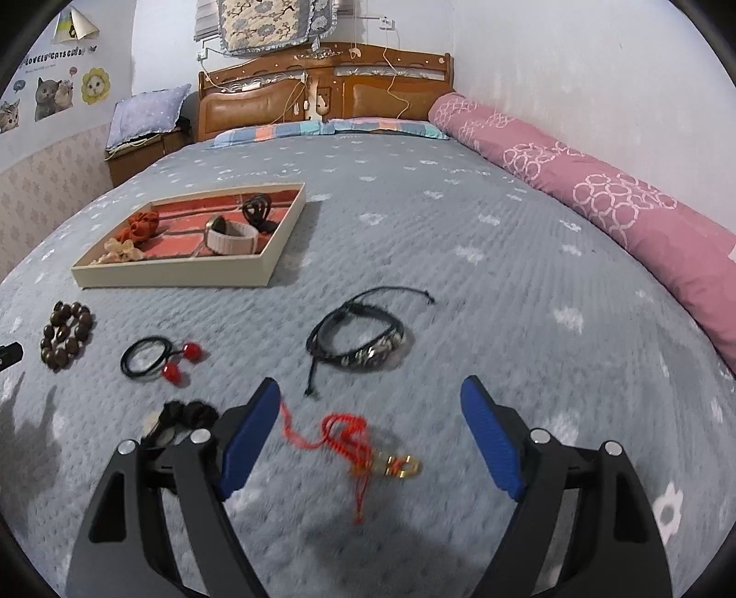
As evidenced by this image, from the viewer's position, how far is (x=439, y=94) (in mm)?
1457

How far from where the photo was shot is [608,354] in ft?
0.606

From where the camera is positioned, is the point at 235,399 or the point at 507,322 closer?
the point at 235,399

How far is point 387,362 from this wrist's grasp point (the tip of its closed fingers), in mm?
68

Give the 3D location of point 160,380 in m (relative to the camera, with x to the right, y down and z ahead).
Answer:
(-0.163, 0.061, 0.171)

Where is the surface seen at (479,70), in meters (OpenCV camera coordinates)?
(0.639, -1.338, 1.135)

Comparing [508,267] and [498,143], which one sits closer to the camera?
[508,267]

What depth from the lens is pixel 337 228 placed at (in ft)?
1.183

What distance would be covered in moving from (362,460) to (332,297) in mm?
149

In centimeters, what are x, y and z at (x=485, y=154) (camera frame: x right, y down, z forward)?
(44.7, -56.9, 92.3)

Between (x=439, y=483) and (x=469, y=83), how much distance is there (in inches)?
76.94

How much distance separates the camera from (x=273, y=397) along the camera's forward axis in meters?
0.103

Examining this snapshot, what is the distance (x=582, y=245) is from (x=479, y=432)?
433mm

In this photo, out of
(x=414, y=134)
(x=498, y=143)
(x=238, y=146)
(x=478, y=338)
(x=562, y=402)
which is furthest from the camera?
(x=414, y=134)

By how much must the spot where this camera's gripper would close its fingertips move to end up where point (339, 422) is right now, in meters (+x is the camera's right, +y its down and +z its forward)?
(-0.019, 0.034, 0.026)

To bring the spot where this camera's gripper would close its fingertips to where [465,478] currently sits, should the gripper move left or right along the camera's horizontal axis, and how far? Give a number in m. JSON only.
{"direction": "right", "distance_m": 0.051}

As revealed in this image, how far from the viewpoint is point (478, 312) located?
0.773 ft

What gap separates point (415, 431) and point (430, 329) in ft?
0.298

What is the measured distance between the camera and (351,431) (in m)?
0.133

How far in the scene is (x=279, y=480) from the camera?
4.90 inches

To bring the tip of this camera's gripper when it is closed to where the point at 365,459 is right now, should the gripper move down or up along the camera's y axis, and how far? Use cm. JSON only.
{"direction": "down", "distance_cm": 4.8}

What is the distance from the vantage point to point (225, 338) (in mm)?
210

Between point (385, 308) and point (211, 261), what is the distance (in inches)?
6.68

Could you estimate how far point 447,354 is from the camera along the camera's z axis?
0.656 ft

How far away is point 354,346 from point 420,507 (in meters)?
0.123

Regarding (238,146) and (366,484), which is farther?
(238,146)

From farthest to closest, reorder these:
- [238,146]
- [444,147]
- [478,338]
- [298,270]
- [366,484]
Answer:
[238,146] > [444,147] > [298,270] > [478,338] > [366,484]
